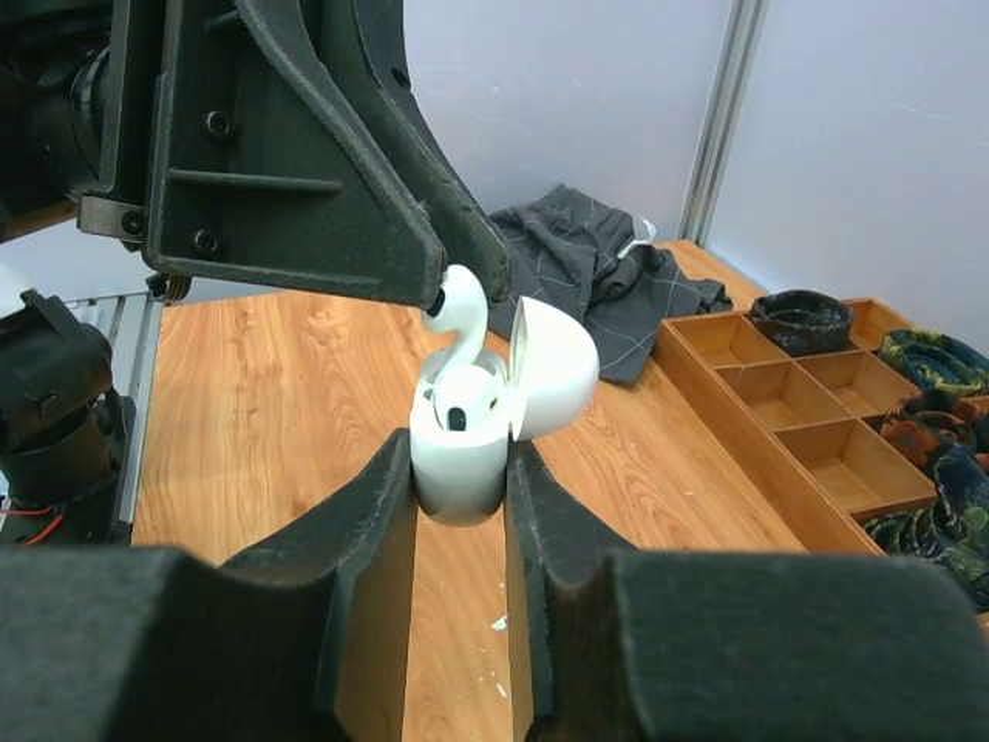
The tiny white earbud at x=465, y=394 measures 1.3 cm across.
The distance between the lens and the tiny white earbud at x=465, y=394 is 12.3 cm.
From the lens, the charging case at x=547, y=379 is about 11.6 cm away.
